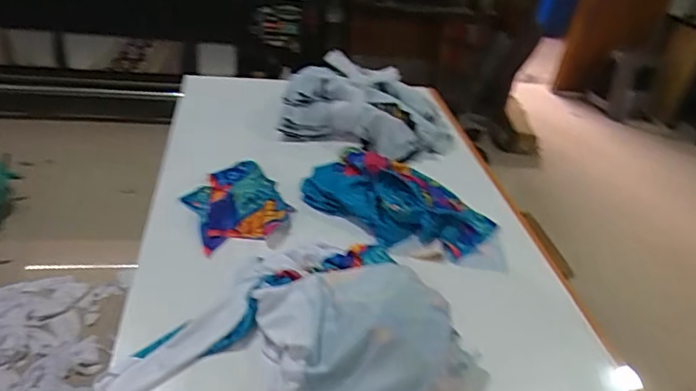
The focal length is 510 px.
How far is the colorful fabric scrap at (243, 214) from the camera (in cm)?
107.9
